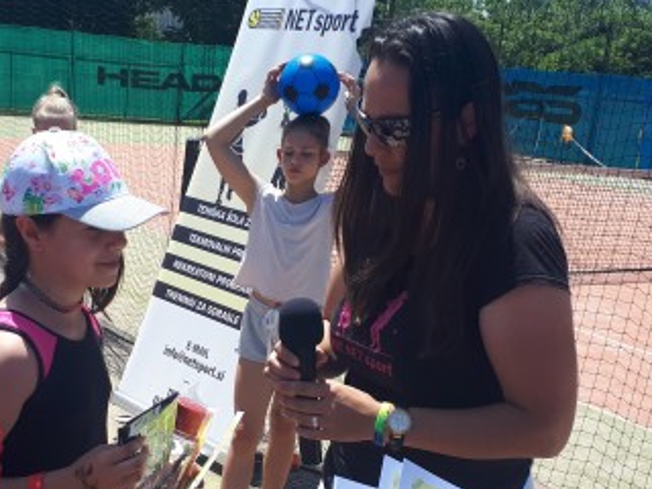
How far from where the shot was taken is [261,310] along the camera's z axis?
462 centimetres

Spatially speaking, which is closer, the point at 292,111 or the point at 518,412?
the point at 518,412

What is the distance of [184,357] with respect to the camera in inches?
221

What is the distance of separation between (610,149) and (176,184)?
16.6 m

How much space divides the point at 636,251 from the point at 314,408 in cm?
1529

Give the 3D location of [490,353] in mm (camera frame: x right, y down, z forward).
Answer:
(361, 243, 2111)

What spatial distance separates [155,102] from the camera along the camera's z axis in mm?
29456

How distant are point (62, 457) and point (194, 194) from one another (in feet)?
12.7

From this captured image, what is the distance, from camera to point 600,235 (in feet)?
58.3

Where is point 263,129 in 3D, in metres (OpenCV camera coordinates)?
(-0.35, -0.64, 5.37)

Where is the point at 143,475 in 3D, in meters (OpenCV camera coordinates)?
(-0.43, 0.54, 2.14)

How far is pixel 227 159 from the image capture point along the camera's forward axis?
4844 millimetres

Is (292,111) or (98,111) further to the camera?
(98,111)

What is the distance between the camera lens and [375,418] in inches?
83.9

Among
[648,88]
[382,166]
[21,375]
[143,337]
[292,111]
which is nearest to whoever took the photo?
[21,375]

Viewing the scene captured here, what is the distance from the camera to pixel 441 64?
2.20 metres

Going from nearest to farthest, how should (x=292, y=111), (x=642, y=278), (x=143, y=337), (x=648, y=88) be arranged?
1. (x=292, y=111)
2. (x=143, y=337)
3. (x=642, y=278)
4. (x=648, y=88)

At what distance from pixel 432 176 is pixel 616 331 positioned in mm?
8910

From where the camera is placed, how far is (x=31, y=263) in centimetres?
219

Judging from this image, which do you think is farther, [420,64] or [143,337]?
[143,337]

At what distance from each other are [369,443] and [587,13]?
119 feet

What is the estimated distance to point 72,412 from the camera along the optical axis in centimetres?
207

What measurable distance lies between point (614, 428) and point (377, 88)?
558 centimetres
